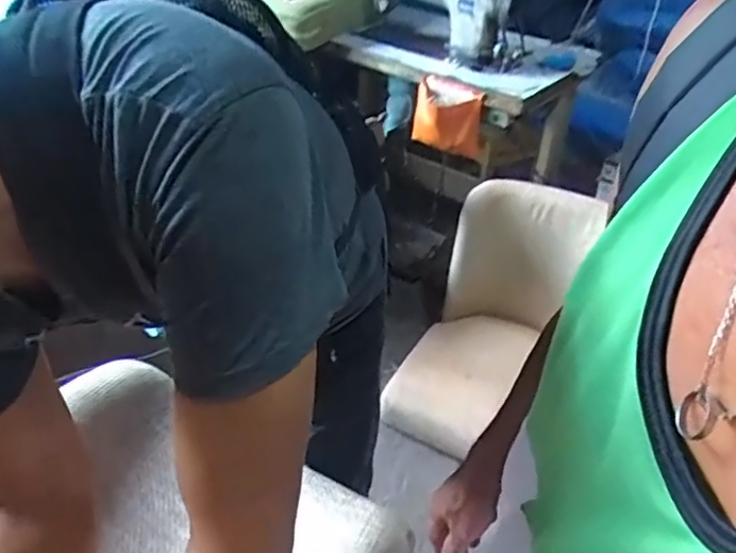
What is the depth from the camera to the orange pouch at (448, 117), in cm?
167.4
